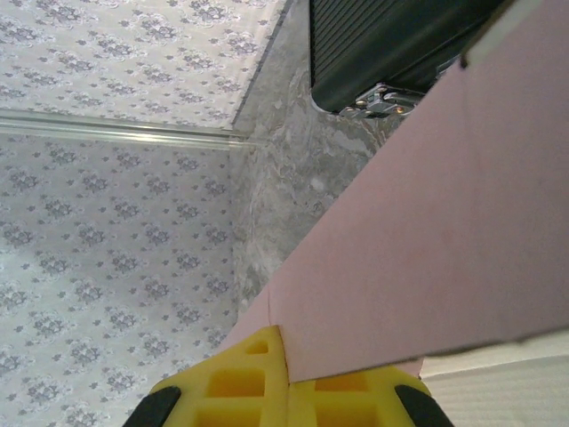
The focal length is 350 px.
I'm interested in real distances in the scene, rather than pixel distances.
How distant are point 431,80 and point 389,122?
7.9 centimetres

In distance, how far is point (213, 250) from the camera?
797 millimetres

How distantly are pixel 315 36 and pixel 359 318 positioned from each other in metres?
0.215

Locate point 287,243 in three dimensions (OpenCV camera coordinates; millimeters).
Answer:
(2, 38, 453)

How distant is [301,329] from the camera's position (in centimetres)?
7.4

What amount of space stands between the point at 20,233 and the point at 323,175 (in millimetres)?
652

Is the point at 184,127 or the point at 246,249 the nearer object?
the point at 246,249

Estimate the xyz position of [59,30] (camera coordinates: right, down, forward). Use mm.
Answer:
(-336, -271, 509)

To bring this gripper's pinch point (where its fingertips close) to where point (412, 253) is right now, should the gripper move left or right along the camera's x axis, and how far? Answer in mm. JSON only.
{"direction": "right", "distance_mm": 16}

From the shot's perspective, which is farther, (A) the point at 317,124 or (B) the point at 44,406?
(B) the point at 44,406

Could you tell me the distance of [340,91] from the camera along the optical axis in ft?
0.668

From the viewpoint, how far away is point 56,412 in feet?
2.062

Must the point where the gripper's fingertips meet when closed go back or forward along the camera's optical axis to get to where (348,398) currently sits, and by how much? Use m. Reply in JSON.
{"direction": "back", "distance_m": 0.034}

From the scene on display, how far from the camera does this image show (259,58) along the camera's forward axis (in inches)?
23.54

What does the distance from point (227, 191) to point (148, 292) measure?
0.287 meters

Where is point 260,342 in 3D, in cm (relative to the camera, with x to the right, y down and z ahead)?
(-0.6, 3.0, 8.2)

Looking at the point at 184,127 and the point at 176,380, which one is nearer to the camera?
the point at 176,380

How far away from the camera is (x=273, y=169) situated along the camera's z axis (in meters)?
0.509

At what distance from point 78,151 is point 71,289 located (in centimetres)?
29.4

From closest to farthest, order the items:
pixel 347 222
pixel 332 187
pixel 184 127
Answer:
pixel 347 222 → pixel 332 187 → pixel 184 127

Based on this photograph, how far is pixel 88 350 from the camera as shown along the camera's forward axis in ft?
2.191

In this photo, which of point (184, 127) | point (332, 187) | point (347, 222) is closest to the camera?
point (347, 222)

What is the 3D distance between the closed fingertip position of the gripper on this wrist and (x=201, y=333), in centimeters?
71.0

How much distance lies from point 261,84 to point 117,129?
38.7 centimetres

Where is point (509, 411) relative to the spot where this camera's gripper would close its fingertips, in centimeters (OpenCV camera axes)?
(10.7, 6.0, 7.2)

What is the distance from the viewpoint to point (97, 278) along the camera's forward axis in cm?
70.4

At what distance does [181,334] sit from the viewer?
0.730m
